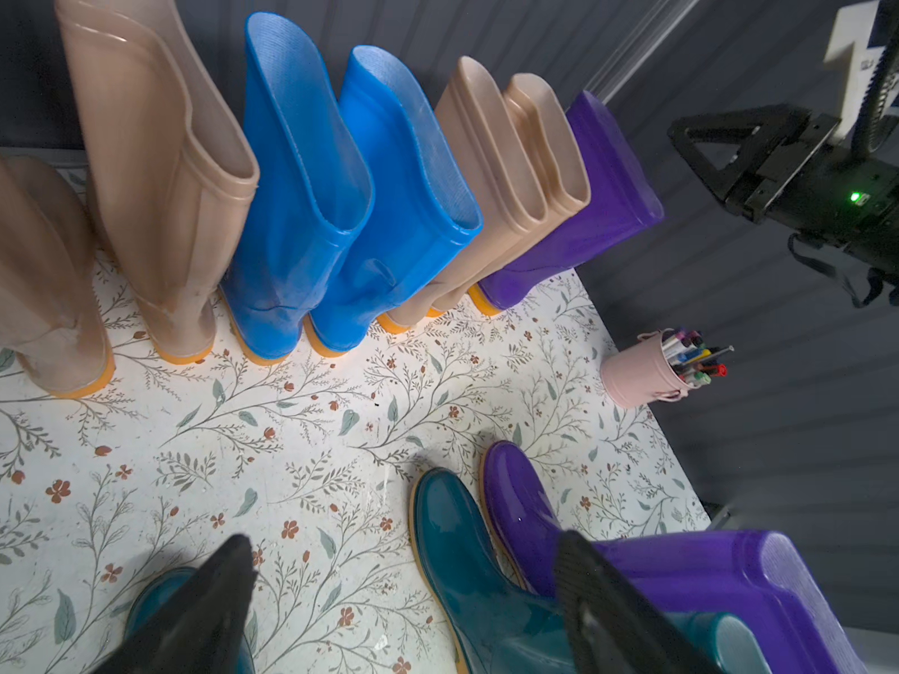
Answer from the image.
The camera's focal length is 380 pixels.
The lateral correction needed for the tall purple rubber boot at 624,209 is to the right.
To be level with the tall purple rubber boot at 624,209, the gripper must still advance 14 in.
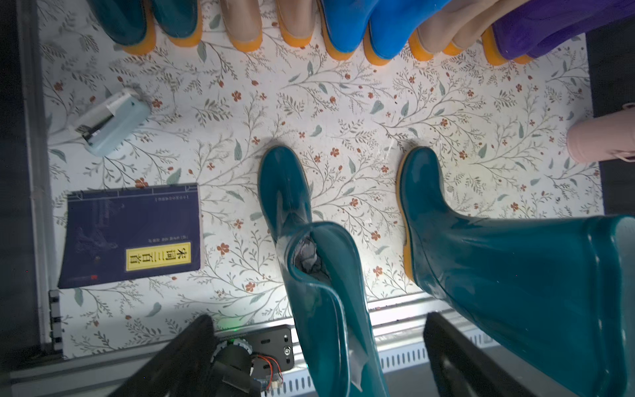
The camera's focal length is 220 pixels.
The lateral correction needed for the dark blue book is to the left.
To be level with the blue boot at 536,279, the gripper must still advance 4 in.
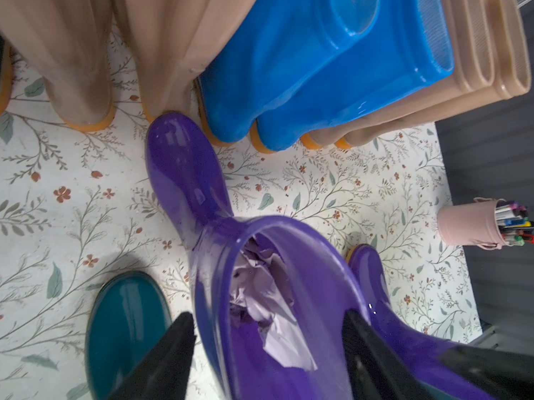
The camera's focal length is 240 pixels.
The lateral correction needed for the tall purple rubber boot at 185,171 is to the left.
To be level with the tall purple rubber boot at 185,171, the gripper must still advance 7 in.
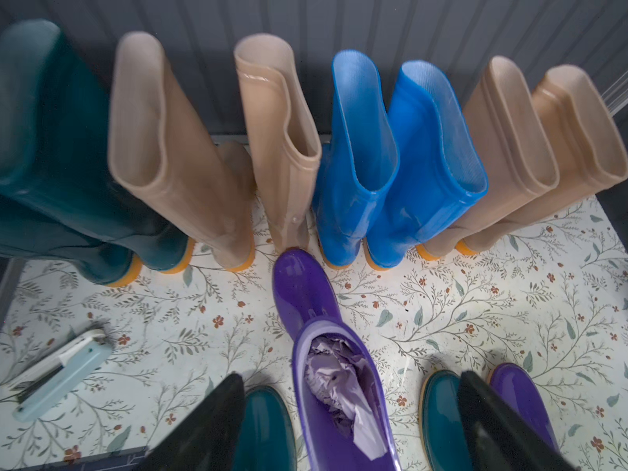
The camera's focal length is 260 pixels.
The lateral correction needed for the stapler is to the left.
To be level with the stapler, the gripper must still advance 6 in.
